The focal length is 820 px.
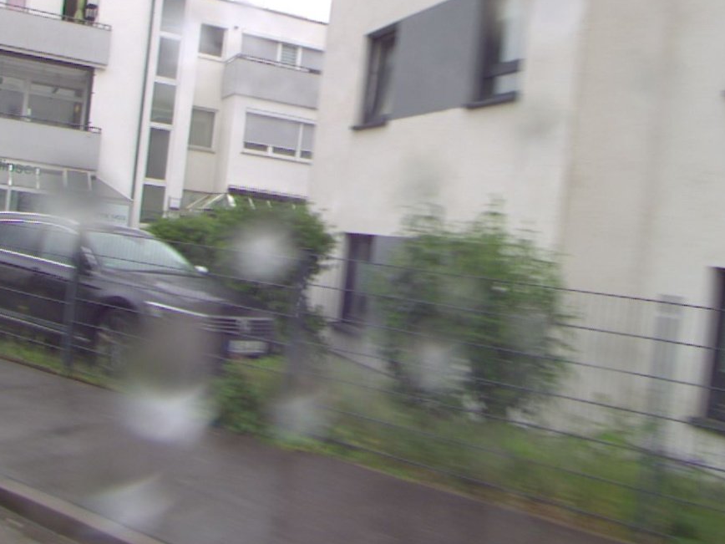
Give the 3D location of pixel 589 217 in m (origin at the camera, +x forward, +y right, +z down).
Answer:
(7.91, 2.14, -0.50)

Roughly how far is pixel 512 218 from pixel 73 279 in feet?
14.2

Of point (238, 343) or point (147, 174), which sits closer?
point (238, 343)

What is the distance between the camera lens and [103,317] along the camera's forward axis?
25.8 ft

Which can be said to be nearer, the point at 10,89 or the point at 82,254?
the point at 82,254

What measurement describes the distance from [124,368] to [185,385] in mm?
618

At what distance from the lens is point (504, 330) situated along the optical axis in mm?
5936

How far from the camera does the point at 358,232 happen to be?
11.8 meters

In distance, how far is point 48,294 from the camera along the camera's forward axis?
7.46 meters

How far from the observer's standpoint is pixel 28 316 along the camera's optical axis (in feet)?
24.9

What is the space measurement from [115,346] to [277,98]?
23652 millimetres

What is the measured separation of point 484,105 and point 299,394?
13.7 feet

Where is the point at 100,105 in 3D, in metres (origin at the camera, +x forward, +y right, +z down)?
(27.98, -9.01, -5.49)

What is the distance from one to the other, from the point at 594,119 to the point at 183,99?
2342 cm

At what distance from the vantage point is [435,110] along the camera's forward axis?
33.3ft

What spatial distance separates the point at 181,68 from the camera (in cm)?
2921

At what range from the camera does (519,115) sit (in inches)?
337

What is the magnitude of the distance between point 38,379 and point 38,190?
68.0ft

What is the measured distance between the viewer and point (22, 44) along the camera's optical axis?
26.5m

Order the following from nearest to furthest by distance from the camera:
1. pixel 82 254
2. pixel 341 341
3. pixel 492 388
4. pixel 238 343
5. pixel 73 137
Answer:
pixel 492 388 < pixel 82 254 < pixel 238 343 < pixel 341 341 < pixel 73 137

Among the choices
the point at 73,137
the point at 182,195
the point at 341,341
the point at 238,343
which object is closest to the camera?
the point at 238,343

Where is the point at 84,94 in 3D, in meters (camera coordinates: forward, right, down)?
(29.59, -10.14, -6.20)

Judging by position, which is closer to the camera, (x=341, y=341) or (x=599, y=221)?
(x=599, y=221)
